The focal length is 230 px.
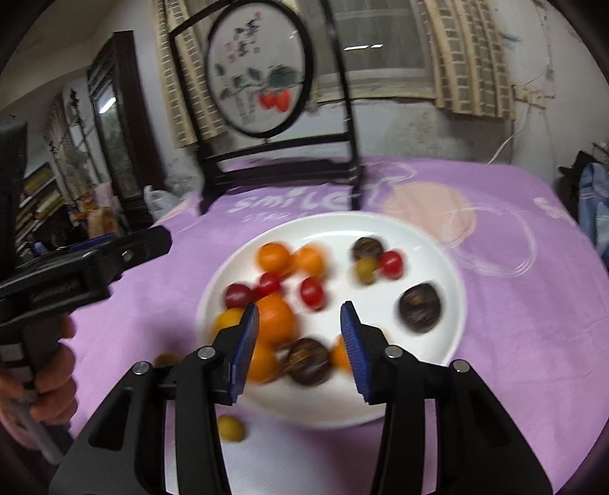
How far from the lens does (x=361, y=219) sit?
0.288 metres

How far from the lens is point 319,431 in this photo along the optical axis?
135mm

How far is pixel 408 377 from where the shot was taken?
0.062 metres

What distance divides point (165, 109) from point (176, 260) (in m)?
1.319

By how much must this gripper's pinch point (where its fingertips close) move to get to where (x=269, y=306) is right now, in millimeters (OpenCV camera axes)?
(-27, 10, 56)

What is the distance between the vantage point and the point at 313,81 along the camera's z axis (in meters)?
0.282

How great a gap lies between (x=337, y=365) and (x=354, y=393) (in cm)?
2.8

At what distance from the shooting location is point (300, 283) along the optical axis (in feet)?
0.725

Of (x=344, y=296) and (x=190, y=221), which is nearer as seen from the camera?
(x=344, y=296)

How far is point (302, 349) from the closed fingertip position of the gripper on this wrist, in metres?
0.055

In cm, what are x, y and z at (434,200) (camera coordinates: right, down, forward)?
(20.7, -7.5, 31.7)

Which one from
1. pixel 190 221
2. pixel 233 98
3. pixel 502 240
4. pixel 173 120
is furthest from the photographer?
pixel 173 120

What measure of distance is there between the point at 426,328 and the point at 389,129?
3.031 feet

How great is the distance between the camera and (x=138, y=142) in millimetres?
1089

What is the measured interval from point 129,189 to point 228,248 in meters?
1.551

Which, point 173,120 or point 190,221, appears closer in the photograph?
point 190,221

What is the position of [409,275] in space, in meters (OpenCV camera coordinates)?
(0.113, 0.028, 0.227)

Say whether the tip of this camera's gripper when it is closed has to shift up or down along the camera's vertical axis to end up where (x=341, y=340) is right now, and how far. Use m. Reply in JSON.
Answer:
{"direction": "down", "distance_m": 0.030}

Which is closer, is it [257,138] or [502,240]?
[502,240]

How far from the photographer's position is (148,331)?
24.2 centimetres

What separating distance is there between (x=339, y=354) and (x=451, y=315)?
9.8 centimetres

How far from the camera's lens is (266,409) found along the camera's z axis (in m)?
0.130

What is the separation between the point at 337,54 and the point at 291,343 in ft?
1.308

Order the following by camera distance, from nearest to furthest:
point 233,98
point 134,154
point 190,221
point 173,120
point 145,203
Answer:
point 233,98, point 190,221, point 173,120, point 134,154, point 145,203

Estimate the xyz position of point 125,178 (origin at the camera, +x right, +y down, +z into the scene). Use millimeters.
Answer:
(-1254, -501, 1269)

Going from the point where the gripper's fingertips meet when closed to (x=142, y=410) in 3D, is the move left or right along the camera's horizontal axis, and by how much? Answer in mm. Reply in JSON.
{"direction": "left", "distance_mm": 47}

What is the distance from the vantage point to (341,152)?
92.6 cm
